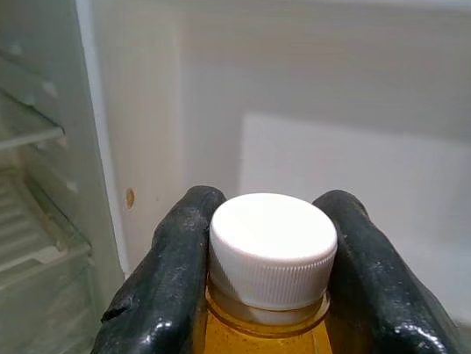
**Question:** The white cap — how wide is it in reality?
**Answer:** 1.0 inches

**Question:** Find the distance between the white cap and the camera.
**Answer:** 2.8 inches

